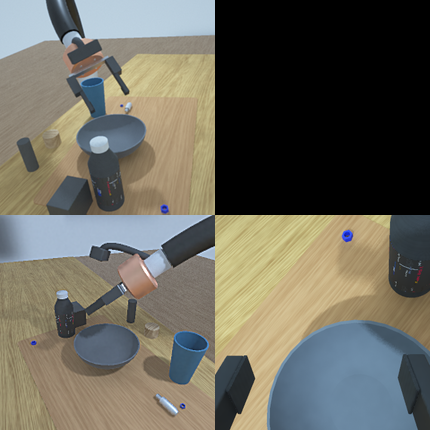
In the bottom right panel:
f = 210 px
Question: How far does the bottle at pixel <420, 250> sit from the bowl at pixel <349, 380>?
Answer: 0.150 m.

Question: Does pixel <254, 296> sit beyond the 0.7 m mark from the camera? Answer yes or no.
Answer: No.

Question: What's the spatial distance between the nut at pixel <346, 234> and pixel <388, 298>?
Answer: 0.109 m.

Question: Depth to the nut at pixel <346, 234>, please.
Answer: 0.282 m.

